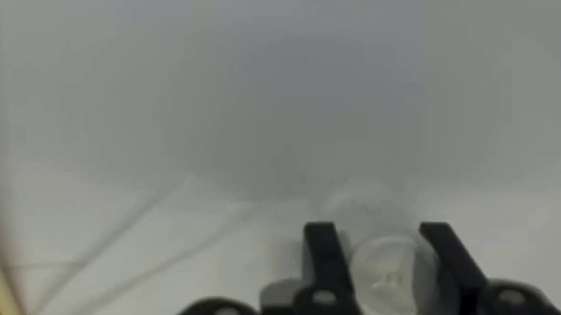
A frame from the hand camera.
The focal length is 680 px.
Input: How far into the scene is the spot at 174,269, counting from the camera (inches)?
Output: 7.2 inches
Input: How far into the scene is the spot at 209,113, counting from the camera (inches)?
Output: 7.0 inches
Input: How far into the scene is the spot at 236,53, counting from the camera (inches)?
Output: 7.0 inches
